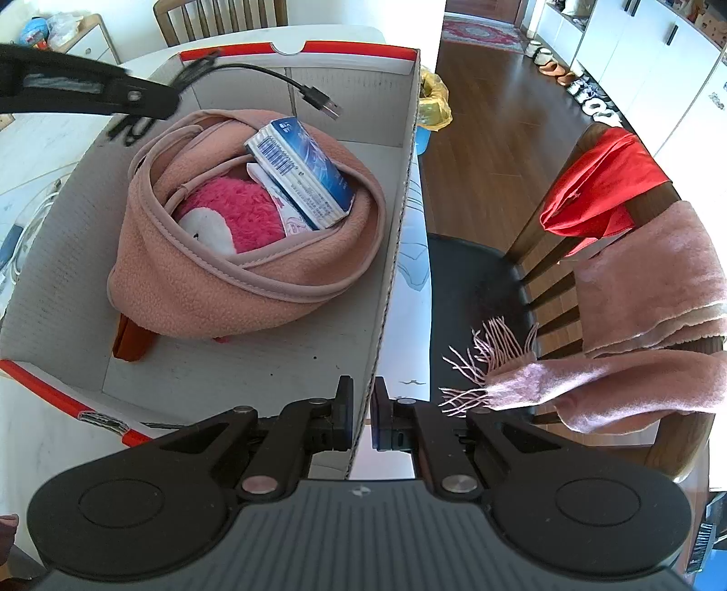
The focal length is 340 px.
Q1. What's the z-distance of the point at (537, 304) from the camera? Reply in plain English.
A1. The camera is 53.4 cm from the point at (537, 304).

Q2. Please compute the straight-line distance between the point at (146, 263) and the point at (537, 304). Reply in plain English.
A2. It's about 56.8 cm.

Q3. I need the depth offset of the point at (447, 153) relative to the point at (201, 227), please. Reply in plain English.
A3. It's 109.5 cm farther away.

